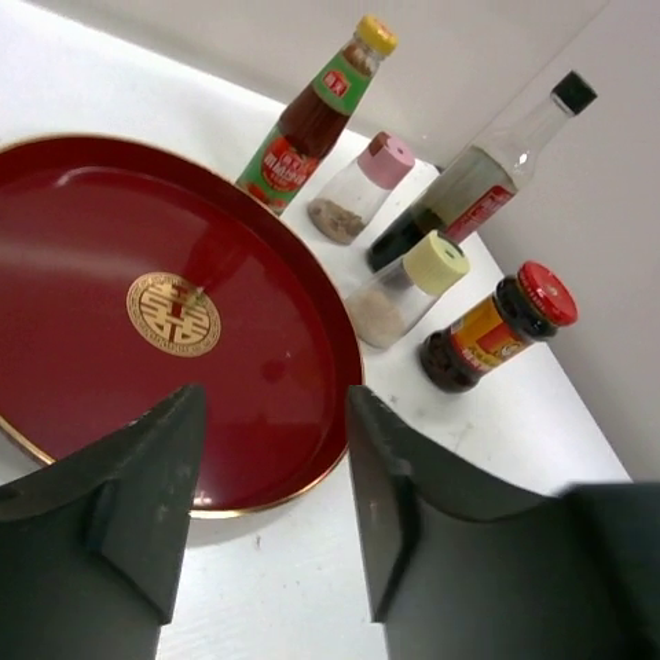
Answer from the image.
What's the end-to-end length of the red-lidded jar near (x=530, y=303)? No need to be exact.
approx. 14 centimeters
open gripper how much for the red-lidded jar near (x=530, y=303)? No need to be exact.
approx. 6 centimeters
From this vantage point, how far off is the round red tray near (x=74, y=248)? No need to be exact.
approx. 36 centimeters
